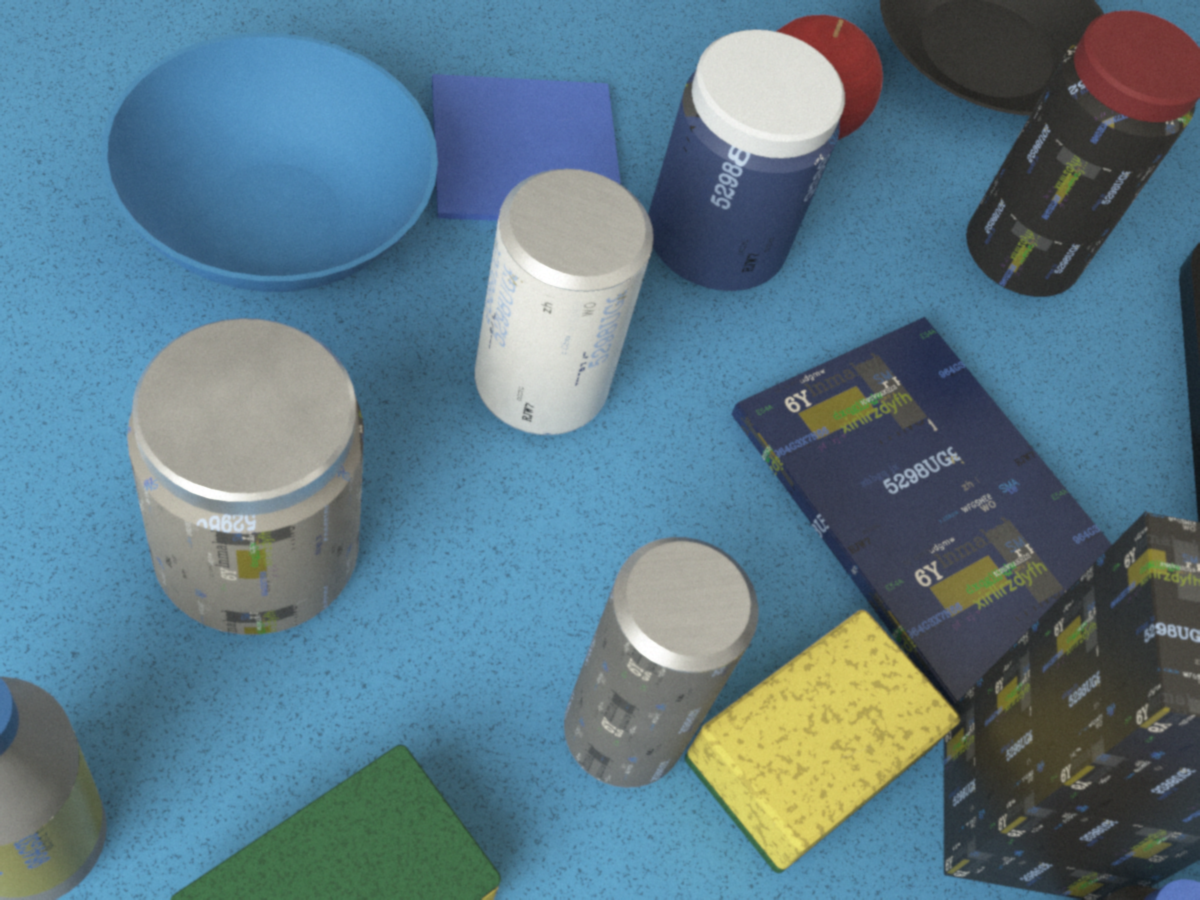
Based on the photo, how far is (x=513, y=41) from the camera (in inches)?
33.09

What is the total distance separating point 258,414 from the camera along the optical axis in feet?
1.81

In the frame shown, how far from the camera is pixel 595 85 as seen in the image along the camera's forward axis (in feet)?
2.71

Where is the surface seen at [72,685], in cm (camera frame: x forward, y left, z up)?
(60.6, 21.8, -9.7)

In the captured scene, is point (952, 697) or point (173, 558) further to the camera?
point (952, 697)

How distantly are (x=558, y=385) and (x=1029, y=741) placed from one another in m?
0.25

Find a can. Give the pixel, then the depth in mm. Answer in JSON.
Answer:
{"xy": [560, 298], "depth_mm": 611}

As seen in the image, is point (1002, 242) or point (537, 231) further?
point (1002, 242)

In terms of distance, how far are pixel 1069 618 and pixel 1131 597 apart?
4.9 centimetres

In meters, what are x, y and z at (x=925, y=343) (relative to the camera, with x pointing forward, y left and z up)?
(0.760, -0.168, 0.055)

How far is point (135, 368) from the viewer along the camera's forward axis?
68.9 centimetres

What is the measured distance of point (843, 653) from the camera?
0.63 meters

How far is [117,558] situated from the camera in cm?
63.8

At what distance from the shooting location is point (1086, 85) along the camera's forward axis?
2.264 feet

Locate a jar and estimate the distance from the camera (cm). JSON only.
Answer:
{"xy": [248, 473], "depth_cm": 53.7}

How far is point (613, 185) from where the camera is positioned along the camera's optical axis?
2.076 feet

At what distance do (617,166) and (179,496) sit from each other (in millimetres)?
350

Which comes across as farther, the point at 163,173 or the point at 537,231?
the point at 163,173

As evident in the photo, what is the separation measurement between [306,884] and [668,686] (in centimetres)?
15.5
